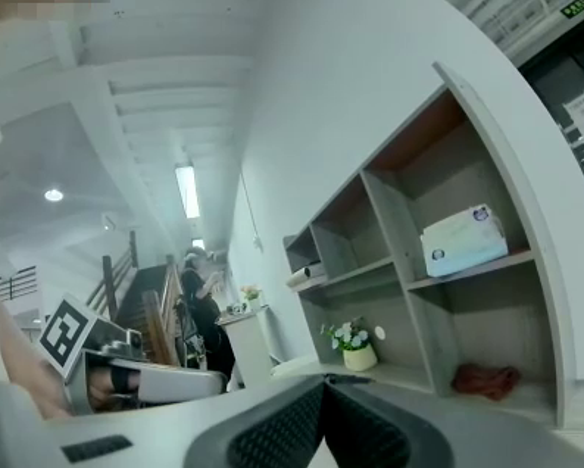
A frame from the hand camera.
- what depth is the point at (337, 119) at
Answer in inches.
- 29.5 inches
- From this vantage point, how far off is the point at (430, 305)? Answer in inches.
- 15.9 inches
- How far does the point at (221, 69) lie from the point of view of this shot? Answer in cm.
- 165.0 centimeters
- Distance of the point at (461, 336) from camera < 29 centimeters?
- no
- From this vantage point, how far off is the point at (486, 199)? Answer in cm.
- 33.3 centimeters
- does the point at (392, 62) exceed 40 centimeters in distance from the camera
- yes
